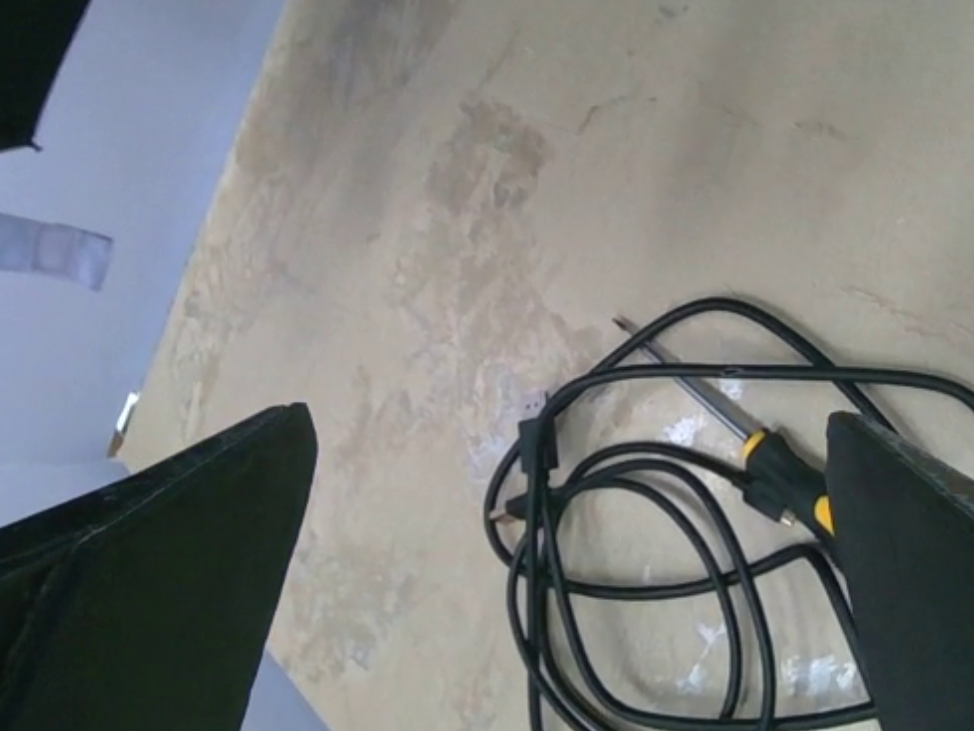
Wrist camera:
remaining TCP advance to the yellow-and-black screwdriver? Give it in inches.

4.0 in

Could you tell me how far to the left or right the yellow-and-black screwdriver is from the fingers? Give it in inches.

3.3 in to the right

